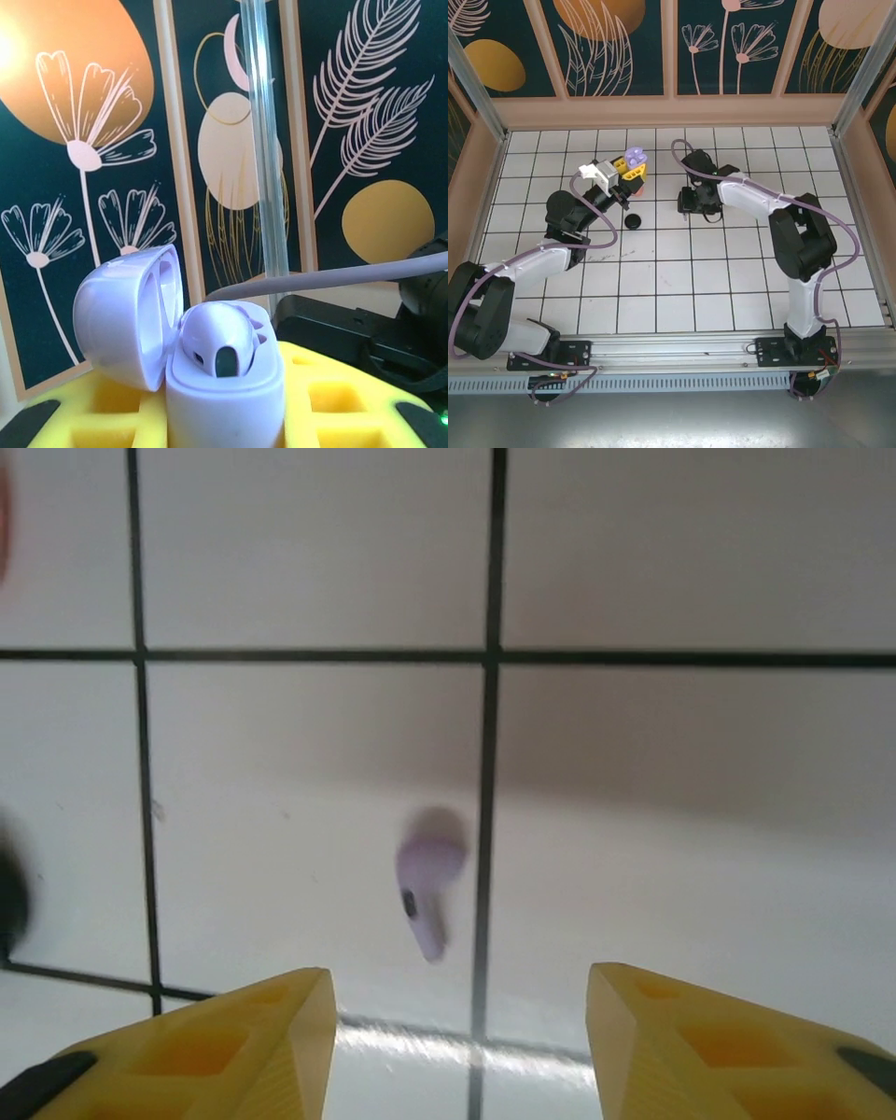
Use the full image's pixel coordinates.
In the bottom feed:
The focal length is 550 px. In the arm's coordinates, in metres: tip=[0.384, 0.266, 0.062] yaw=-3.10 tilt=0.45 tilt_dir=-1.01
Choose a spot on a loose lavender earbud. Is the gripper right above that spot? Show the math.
Loose lavender earbud: at (428, 899)
Where the gripper would land: (501, 910)
Offset right in the image ≈ -0.019 m
Offset up in the image ≈ 0.002 m
Image right, in the arm's axes = (cos(yaw), sin(yaw)) = (cos(-3.10), sin(-3.10)) = (-0.999, -0.042)
Image up, in the arm's axes = (-sin(yaw), cos(yaw)) = (0.042, -0.999)
Move = offset right * image right + offset up * image up = -0.019 * (-0.999, -0.042) + 0.002 * (0.042, -0.999) = (0.019, -0.001) m
New position = tip + move = (0.384, 0.266) + (0.019, -0.001) = (0.403, 0.265) m
Distance to move = sqrt(0.019^2 + (-0.001)^2) = 0.019 m
Lined up (within 0.02 m)? 0.019 < 0.02, so yes
